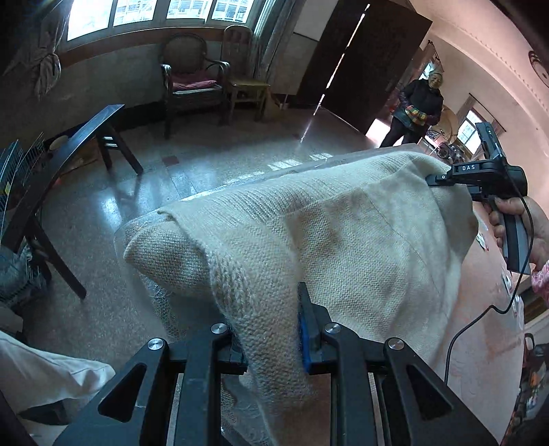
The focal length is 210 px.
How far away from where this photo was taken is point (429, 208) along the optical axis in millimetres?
250

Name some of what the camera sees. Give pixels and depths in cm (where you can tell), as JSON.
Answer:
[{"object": "person", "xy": [415, 110], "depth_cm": 145.4}, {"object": "dark wooden bench", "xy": [51, 178]}, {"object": "cream knitted garment", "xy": [326, 240], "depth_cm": 16.5}]

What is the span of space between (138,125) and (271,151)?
1.26 metres

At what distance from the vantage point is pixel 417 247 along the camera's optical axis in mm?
192

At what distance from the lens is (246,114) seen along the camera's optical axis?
6.513 ft

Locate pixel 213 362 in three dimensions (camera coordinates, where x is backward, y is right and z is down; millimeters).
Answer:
(-63, -22, 46)

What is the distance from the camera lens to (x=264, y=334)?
85 mm

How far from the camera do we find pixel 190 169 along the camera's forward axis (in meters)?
1.31

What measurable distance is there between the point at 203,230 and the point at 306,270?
76 mm

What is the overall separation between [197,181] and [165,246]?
1287mm

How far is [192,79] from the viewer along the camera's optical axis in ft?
4.30

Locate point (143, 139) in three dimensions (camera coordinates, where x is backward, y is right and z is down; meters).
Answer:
(-1.359, -1.062, -0.769)

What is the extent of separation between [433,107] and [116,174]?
284.7 centimetres

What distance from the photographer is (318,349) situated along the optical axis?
7.4 cm

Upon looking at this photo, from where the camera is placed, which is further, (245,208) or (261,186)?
(261,186)

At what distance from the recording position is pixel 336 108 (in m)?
2.75

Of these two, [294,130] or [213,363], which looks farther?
[294,130]

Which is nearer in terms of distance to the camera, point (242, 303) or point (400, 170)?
point (242, 303)
